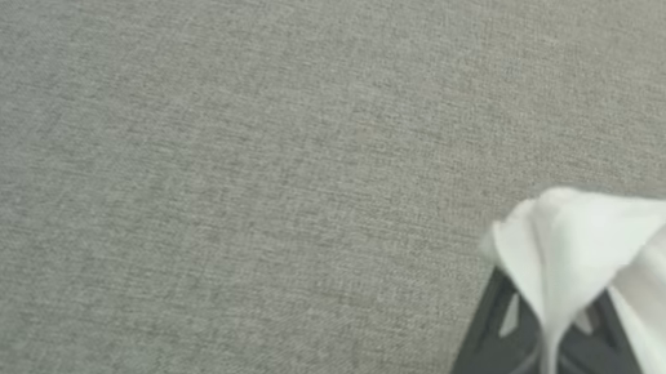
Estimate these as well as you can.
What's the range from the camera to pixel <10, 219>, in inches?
The depth is 7.4 in.
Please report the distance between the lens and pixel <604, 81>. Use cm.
The camera is 24.5 cm from pixel <604, 81>.
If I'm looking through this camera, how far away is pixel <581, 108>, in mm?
I'd estimate 231 mm.
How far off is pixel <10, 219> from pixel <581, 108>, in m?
About 0.184 m.
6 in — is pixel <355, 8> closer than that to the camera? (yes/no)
no
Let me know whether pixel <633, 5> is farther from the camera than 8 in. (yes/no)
yes
